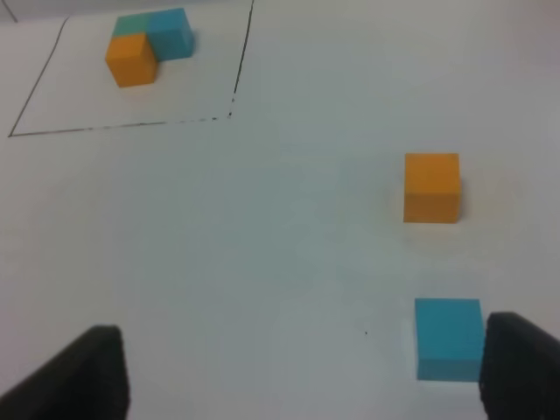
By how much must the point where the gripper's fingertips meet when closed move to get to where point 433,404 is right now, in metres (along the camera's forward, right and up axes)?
(0.202, 0.088, -0.086)

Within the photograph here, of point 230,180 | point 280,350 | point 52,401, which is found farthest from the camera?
point 230,180

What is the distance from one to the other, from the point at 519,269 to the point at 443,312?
0.08m

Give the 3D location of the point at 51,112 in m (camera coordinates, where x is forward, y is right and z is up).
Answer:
(0.543, -0.233, 0.099)

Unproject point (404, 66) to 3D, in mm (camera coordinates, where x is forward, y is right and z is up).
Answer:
(514, 118, 139)

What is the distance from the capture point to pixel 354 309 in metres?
0.37

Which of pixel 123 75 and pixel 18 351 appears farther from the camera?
pixel 123 75

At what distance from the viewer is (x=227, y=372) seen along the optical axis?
35.2cm

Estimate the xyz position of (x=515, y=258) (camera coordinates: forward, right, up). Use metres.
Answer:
(0.375, 0.163, -0.033)

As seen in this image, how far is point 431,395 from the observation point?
326 mm

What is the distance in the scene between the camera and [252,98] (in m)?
0.52

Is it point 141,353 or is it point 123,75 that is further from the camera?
point 123,75

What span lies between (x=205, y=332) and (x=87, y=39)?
40.8 cm

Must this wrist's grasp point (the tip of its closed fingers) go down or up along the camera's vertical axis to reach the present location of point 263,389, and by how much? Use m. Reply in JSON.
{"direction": "down", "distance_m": 0.084}

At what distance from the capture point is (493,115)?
0.46 metres

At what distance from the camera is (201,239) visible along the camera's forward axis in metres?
0.42

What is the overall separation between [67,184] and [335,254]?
251mm

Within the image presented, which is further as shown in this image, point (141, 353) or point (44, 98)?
point (44, 98)

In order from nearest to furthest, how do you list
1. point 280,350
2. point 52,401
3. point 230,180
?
point 52,401
point 280,350
point 230,180

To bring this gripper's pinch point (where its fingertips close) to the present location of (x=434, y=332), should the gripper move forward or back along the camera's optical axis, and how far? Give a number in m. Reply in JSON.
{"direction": "forward", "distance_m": 0.198}

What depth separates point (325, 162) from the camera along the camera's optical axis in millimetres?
453

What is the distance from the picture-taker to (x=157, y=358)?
365 mm

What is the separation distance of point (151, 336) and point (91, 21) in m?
0.43

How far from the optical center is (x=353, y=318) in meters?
0.36

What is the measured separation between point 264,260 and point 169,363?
0.10 meters

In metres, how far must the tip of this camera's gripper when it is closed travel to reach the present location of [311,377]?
0.24

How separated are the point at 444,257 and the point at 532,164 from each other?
0.11 m
